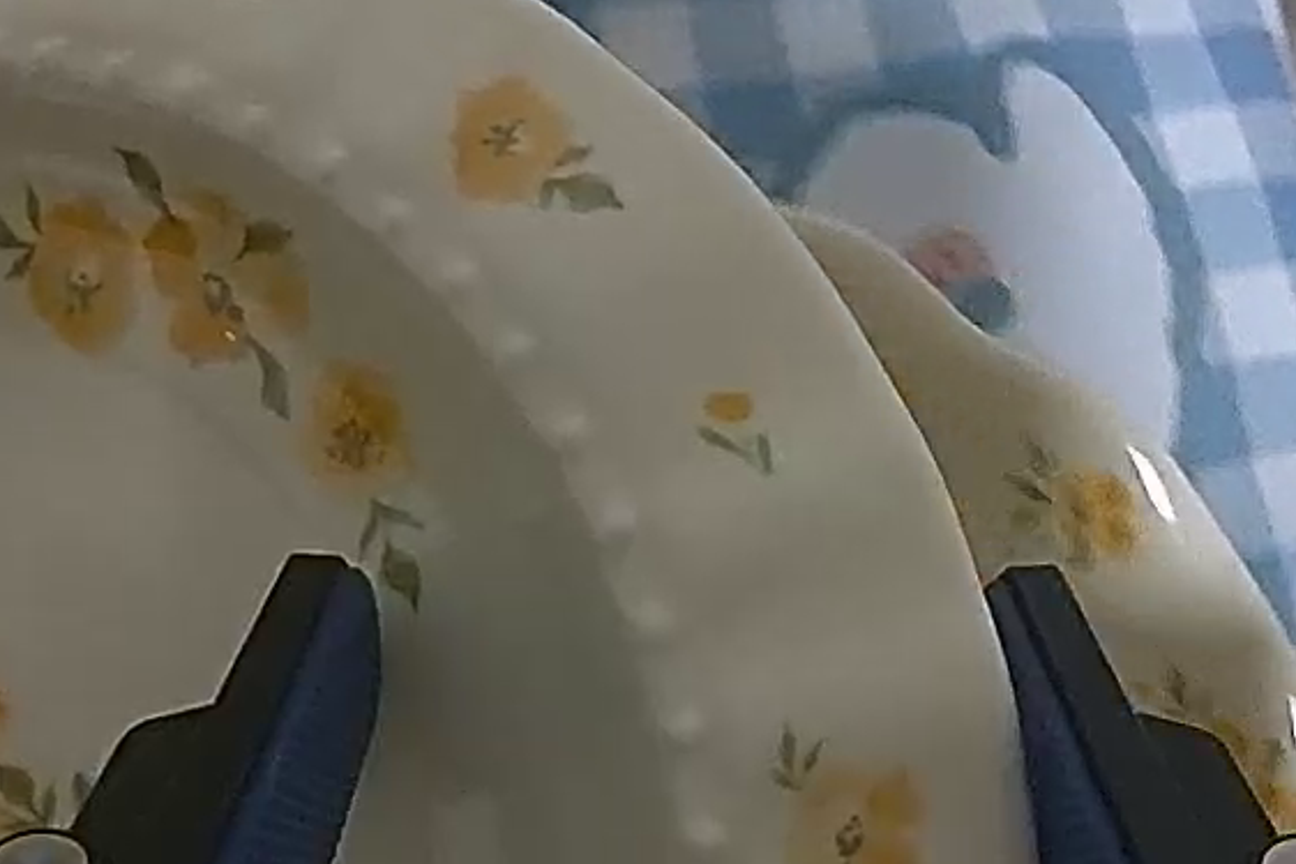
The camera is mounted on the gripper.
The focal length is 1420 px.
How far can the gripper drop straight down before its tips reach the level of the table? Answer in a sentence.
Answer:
To bring its tips level with the table, the hand must descend 6.0 centimeters.
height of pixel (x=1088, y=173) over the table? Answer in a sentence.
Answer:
Measured up from the table, pixel (x=1088, y=173) is at 0.0 centimeters.
